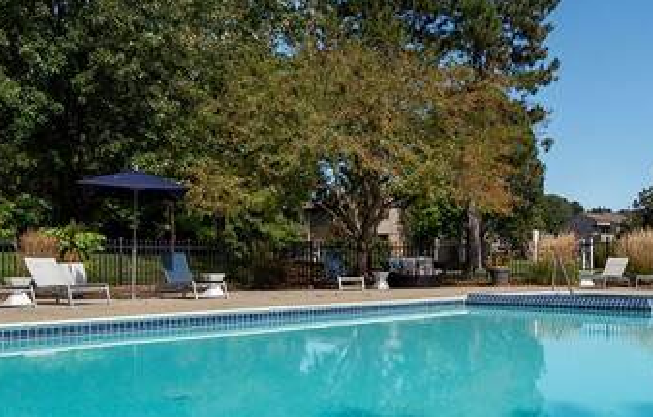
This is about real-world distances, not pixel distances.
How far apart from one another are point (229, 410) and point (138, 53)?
14.3 metres

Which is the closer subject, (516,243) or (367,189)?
(367,189)

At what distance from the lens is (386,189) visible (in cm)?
1677

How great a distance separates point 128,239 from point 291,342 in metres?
11.3

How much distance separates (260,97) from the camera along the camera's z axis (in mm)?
15806

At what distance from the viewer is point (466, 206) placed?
18.8 meters

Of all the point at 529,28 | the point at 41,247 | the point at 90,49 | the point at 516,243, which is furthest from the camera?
the point at 516,243

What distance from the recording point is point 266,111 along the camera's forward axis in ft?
51.5

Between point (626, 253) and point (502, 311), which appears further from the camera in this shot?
point (626, 253)

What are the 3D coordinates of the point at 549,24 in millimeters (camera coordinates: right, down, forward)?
(6824, -5604, 22768)

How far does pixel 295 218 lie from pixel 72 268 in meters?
11.4

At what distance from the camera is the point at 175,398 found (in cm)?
635

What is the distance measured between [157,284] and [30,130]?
204 inches

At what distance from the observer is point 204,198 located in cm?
1607

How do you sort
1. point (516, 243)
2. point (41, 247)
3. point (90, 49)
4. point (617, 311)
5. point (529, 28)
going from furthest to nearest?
1. point (516, 243)
2. point (529, 28)
3. point (90, 49)
4. point (41, 247)
5. point (617, 311)

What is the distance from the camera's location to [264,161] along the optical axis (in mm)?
15645

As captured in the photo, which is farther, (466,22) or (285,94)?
(466,22)

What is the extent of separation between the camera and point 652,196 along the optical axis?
53.3 metres

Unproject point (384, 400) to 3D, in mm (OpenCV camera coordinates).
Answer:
(490, 1616, 6179)

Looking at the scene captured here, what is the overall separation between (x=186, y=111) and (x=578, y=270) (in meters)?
10.5

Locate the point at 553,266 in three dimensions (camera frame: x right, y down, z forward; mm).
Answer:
(5213, 1332, 16725)

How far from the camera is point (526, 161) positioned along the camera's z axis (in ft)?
72.4

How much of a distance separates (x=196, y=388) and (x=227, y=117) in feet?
36.9
